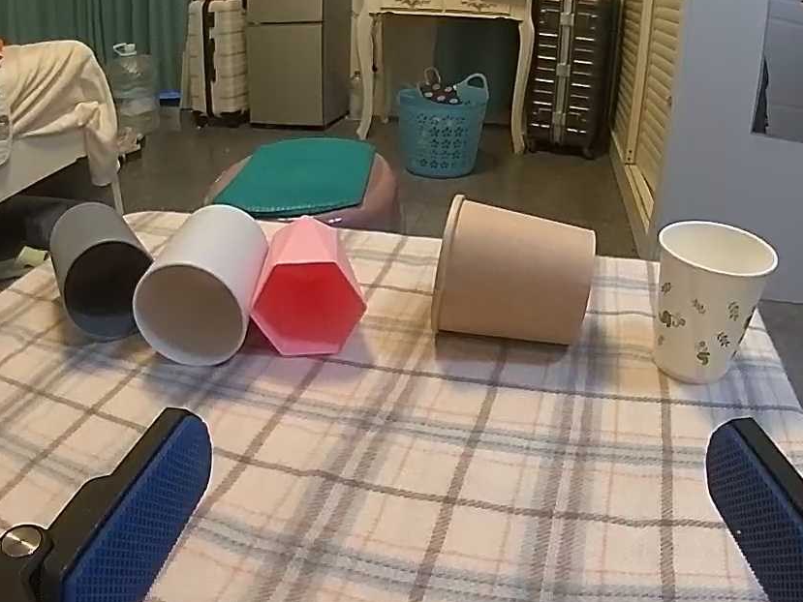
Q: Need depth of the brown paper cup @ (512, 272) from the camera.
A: 336mm
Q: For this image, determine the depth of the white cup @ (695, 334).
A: 321mm
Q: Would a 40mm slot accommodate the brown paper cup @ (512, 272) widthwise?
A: no
